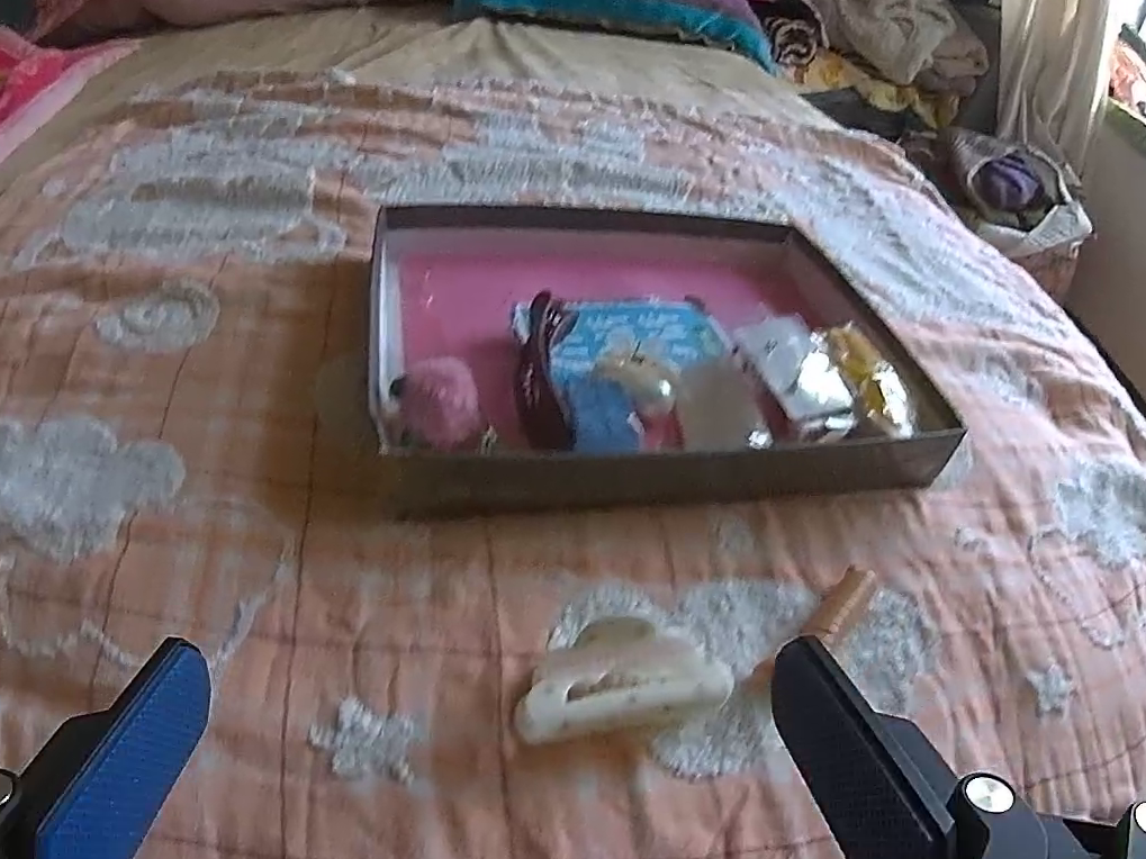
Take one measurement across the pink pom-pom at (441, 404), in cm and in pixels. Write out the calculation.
Real span ≈ 3.6 cm
Edges: (399, 415), (478, 396)
Span in pixels = √((478 - 399)² + (415 - 396)²) = 81 px
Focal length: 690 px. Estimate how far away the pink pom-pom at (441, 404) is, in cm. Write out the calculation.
Depth = focal length × real span / span in pixels = 690 × 3.6 / 81 = 30.7 cm
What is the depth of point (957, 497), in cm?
32.5
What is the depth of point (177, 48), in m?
0.937
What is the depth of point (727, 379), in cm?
33.9
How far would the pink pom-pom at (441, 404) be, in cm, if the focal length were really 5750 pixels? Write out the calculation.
Depth = focal length × real span / span in pixels = 5750 × 3.6 / 81 = 255.6 cm
